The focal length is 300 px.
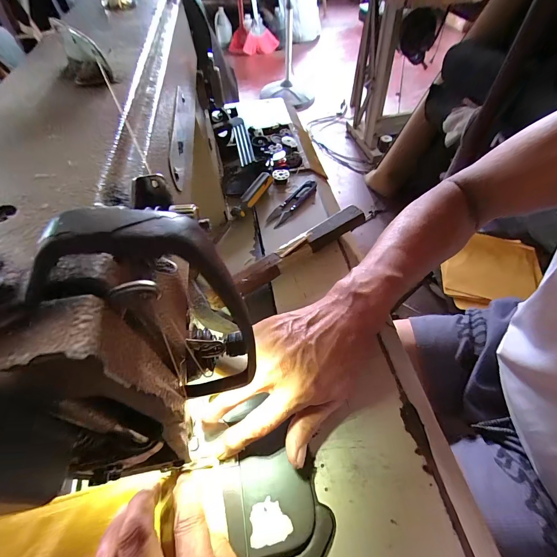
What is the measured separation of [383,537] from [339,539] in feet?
0.097

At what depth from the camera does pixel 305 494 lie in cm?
22.0

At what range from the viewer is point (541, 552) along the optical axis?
0.961 ft

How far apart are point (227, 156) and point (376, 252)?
0.312 meters

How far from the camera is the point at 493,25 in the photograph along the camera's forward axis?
94.1 cm

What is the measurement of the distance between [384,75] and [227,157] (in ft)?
5.083

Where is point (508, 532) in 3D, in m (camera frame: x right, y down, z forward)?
(0.239, 0.263, 0.310)

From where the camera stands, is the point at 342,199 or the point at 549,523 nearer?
the point at 549,523

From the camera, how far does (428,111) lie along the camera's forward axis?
43.78 inches

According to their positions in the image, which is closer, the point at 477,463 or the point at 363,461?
the point at 363,461

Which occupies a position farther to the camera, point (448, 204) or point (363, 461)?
point (448, 204)

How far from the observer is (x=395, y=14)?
1307 mm

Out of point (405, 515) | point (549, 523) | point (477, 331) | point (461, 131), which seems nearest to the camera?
point (405, 515)

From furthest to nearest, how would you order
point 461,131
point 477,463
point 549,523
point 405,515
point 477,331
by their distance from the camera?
point 461,131, point 477,331, point 477,463, point 549,523, point 405,515

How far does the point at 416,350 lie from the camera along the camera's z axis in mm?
447

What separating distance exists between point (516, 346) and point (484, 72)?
3.759ft

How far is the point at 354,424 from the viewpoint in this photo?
0.246 meters

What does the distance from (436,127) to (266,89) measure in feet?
5.222

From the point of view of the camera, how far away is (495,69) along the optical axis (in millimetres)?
1045

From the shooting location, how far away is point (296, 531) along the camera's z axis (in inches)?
8.14

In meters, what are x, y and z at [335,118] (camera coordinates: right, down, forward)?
(0.413, -1.147, 2.151)

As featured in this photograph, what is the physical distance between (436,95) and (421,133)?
201 mm

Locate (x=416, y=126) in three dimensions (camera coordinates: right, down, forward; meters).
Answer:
(0.573, -0.633, 1.247)
